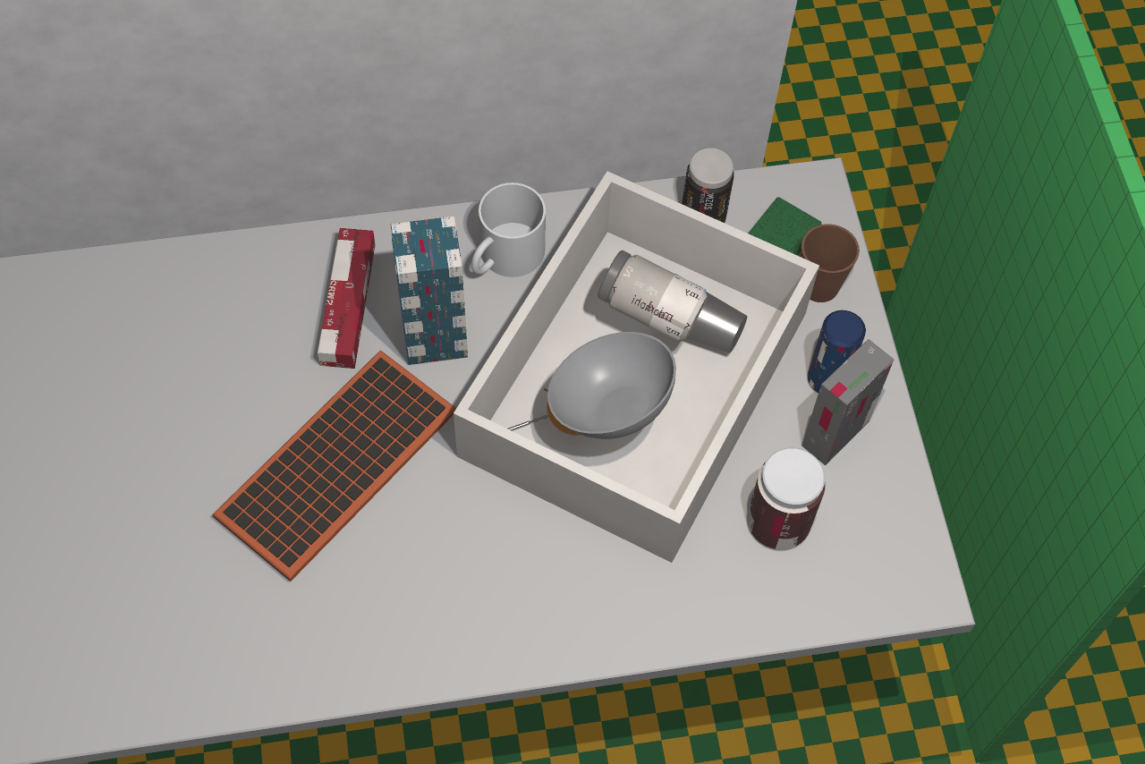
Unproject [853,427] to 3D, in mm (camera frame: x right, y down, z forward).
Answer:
(349, 56, 2077)

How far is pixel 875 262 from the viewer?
3.04 m

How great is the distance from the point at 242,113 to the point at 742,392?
961 millimetres

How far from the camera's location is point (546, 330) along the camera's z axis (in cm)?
218.1

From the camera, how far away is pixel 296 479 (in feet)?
6.75

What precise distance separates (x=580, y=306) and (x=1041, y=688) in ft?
2.68

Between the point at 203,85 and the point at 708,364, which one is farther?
the point at 203,85

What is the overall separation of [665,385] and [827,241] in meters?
0.34

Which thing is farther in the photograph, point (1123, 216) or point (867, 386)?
point (867, 386)

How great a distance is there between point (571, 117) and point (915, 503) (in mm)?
920

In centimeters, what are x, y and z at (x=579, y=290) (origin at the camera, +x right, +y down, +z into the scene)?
(0.9, -12.1, 221.2)

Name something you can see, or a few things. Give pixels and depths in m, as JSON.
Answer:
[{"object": "box", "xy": [346, 298], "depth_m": 2.160}]

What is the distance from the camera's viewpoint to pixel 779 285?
215.9 centimetres

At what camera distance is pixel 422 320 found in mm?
2064

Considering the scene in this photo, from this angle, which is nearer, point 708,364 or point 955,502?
point 708,364

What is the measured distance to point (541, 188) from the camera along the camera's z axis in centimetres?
282.0

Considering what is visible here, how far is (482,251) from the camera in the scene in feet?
7.05

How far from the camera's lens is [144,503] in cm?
205.6
